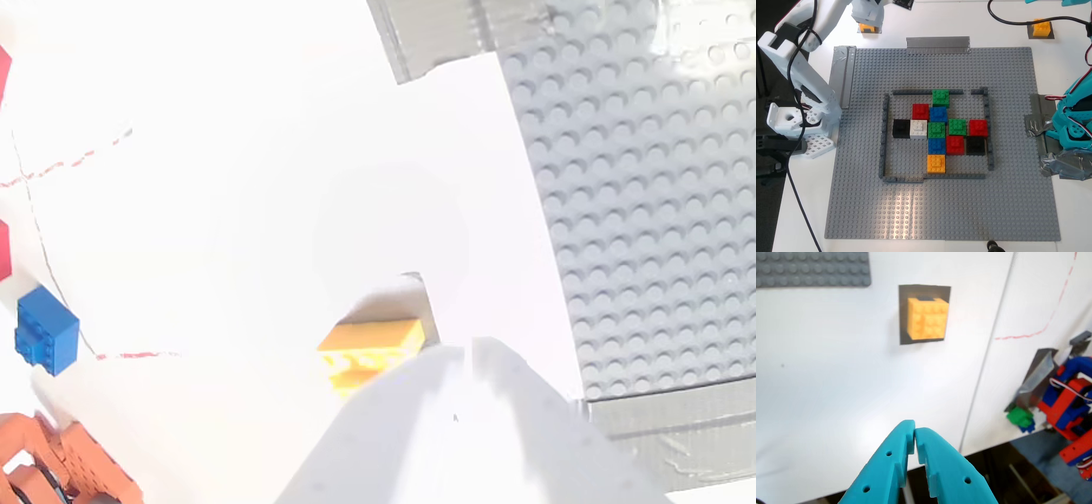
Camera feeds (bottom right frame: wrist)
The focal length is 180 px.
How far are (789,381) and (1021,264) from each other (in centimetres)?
23.8

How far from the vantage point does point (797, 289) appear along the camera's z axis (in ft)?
0.427

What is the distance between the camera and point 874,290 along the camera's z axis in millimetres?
146

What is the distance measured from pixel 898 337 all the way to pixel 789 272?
0.088 m

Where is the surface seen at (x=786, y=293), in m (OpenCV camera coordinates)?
(-0.096, -0.059, 0.130)

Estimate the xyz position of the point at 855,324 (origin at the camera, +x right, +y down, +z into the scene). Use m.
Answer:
(-0.058, -0.045, 0.156)

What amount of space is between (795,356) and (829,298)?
0.058m

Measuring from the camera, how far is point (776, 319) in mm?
137

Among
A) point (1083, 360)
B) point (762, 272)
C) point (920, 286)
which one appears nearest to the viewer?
point (762, 272)

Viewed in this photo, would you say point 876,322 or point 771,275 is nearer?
point 771,275

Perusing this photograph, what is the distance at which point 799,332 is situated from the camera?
146 millimetres

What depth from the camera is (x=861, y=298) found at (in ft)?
0.480

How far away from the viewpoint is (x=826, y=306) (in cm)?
14.2

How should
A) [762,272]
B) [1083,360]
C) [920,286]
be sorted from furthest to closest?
[1083,360], [920,286], [762,272]

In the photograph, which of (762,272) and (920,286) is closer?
(762,272)

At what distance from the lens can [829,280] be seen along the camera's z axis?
13.0 cm

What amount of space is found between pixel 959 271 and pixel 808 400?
185mm

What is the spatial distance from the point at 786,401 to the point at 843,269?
0.131m

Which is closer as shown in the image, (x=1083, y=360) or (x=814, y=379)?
(x=814, y=379)

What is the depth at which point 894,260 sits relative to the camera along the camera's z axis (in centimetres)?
13.9

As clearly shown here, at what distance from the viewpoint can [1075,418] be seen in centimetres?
25.6

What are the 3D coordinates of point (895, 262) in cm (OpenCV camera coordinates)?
(-2.1, -8.7, 13.9)
